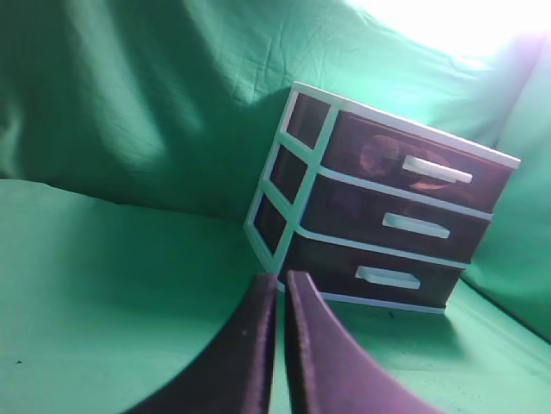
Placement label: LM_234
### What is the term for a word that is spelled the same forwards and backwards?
Such a word is called a palindrome.

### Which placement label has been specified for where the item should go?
The specified placement label is LM_234.

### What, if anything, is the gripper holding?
The gripper does not appear to be holding anything.

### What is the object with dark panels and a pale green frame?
It is a small cabinet with three drawers.

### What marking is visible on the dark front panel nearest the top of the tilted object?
A rounded, reddish-brown patch is visible on that panel.

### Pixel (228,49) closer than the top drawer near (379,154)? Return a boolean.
False

